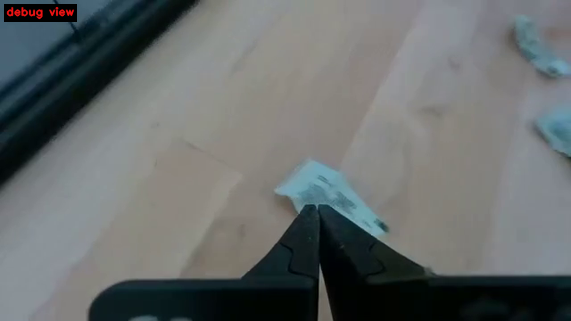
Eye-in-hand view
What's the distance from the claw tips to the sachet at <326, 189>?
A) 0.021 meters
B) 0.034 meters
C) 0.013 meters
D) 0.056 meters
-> D
